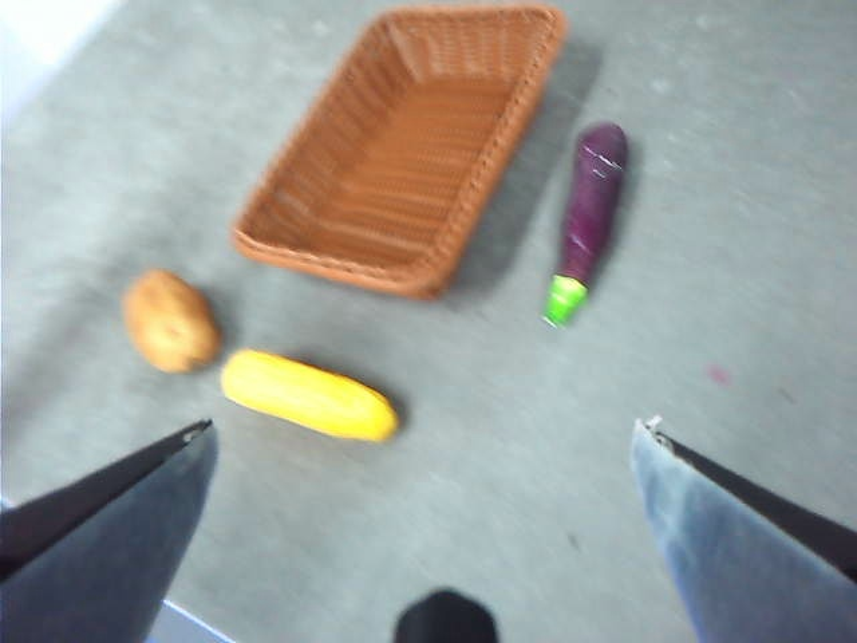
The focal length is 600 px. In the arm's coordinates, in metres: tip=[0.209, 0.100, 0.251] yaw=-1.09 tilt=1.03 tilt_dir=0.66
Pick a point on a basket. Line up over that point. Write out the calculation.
Basket: at (401, 275)
Going straight down, the gripper lands at: (559, 628)
Gap right in the picture ≈ -0.074 m
Gap up in the picture ≈ 0.200 m
Picture right, in the arm's axes = (cos(yaw), sin(yaw)) = (cos(-1.09), sin(-1.09)) = (0.462, -0.887)
Picture up, in the arm's axes = (-sin(yaw), cos(yaw)) = (0.887, 0.462)
Move = gap right × picture right + gap up × picture up = -0.074 × (0.462, -0.887) + 0.200 × (0.887, 0.462) = (0.143, 0.158) m
New position = tip + move = (0.209, 0.100) + (0.143, 0.158) = (0.352, 0.258) m
Distance to move = √(0.143² + 0.158²) = 0.213 m
Already lined up (within 0.02 m)? 0.213 ≥ 0.02, so no
